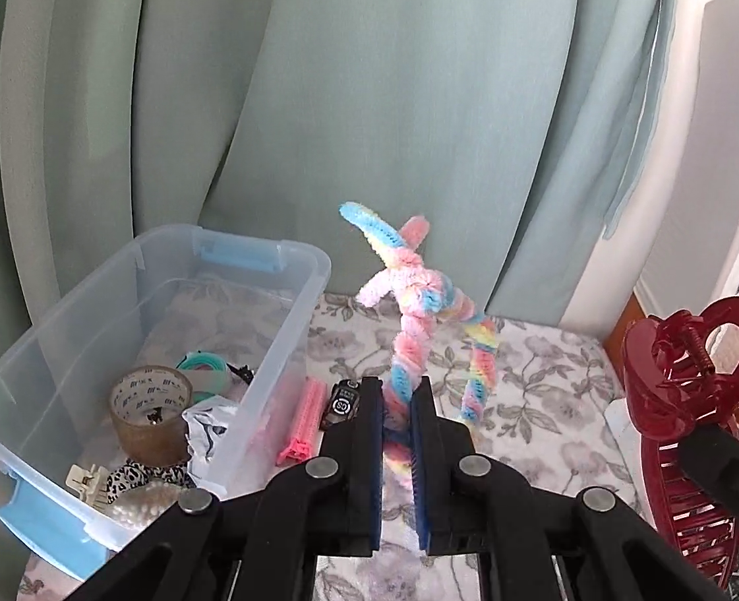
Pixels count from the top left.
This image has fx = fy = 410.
* **foreground pick, the pastel rainbow pipe-cleaner twist located at (414, 305) vs the pink comb-like clip located at (300, 421):** The pastel rainbow pipe-cleaner twist
* **foreground pick, point (248, 339) vs the tape roll located at (150, 412):** The tape roll located at (150, 412)
* **foreground pick, the small black toy car located at (345, 402) vs point (457, 225):** The small black toy car located at (345, 402)
* **foreground pick, point (609, 368) vs point (509, 8):** Point (509, 8)
* **distance camera to point (93, 54):** 10.3 inches
* **point (503, 139) distance from viewpoint:** 15.7 inches
* **estimated 3D distance, the pastel rainbow pipe-cleaner twist located at (414, 305) to the small black toy car located at (345, 402):** 12.4 inches
